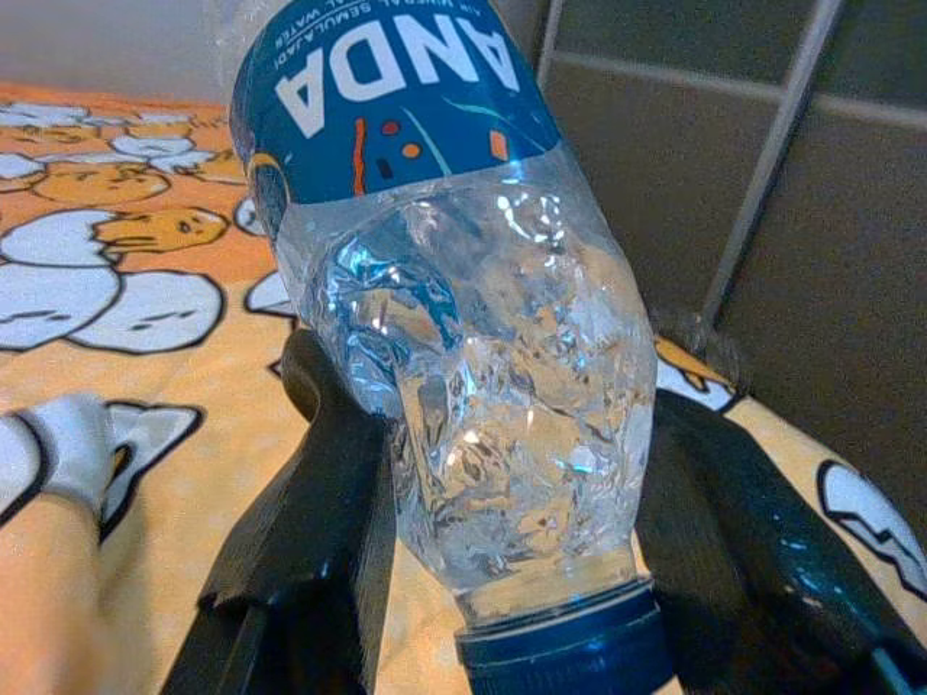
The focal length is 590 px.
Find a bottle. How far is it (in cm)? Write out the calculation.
Location: (455, 268)
Opposite edges: (347, 383), (622, 255)
Size in the image = √((622 - 347)² + (383 - 255)²) = 303 px
True size ≈ 5.1 cm
Distance from the camera = focal length × true size / size in the image = 590 × 5.1 / 303 = 9.9 cm
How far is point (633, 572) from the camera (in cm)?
8.4
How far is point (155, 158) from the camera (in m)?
0.809
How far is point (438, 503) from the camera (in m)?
0.093
